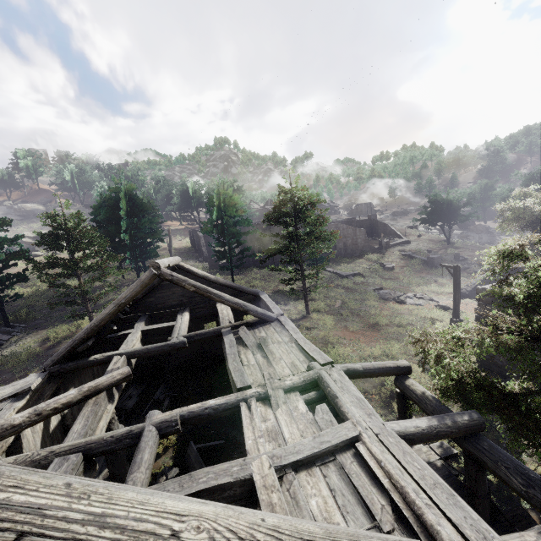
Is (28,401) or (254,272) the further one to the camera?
(254,272)

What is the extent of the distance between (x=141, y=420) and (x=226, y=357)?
6494 mm

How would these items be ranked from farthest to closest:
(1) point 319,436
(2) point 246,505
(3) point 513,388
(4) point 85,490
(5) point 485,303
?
(5) point 485,303
(3) point 513,388
(1) point 319,436
(2) point 246,505
(4) point 85,490

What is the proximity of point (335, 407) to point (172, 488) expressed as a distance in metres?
3.63

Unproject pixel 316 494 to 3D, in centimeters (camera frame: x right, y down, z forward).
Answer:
(77, 372, 450)

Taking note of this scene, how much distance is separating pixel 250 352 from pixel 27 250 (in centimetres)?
2386

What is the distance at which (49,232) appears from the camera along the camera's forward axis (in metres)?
16.9

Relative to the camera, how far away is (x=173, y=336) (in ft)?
36.7

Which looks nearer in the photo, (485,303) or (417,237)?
(485,303)

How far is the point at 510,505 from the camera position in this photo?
28.0 ft

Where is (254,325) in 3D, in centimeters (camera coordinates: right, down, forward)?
(-71, 237, 1160)

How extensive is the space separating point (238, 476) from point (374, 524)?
2258 millimetres

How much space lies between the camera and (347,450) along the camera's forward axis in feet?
17.1

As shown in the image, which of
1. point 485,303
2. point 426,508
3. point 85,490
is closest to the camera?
point 85,490

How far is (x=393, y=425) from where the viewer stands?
5465 millimetres

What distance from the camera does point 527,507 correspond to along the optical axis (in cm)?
827

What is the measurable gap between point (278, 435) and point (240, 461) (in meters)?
0.97

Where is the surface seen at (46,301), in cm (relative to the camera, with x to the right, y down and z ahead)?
(-2227, 307, 2694)

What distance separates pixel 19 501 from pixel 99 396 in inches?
286

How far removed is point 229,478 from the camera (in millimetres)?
4812

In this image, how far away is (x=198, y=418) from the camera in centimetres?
656

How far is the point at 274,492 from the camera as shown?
4.46 meters

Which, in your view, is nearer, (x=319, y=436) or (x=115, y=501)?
(x=115, y=501)
